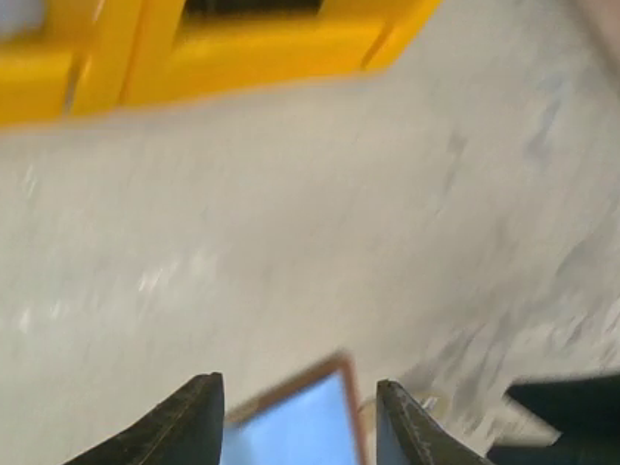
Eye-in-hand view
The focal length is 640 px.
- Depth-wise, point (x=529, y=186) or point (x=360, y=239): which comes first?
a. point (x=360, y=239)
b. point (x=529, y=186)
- a.
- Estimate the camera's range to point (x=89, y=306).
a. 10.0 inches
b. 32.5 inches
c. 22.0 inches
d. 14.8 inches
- a.
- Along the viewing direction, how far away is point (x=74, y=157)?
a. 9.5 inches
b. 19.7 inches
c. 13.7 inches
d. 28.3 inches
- a.
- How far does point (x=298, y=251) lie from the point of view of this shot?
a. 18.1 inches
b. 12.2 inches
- b.
